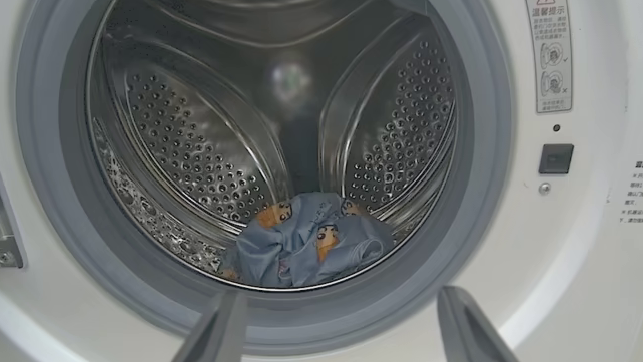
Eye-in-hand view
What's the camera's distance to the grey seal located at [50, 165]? approx. 31.0 centimetres
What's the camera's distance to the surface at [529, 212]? approx. 32.9 centimetres
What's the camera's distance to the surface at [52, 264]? approx. 33.6 centimetres
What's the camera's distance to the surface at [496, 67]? approx. 30.2 centimetres
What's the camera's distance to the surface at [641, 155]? approx. 30.4 centimetres
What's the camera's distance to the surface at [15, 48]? approx. 28.6 centimetres
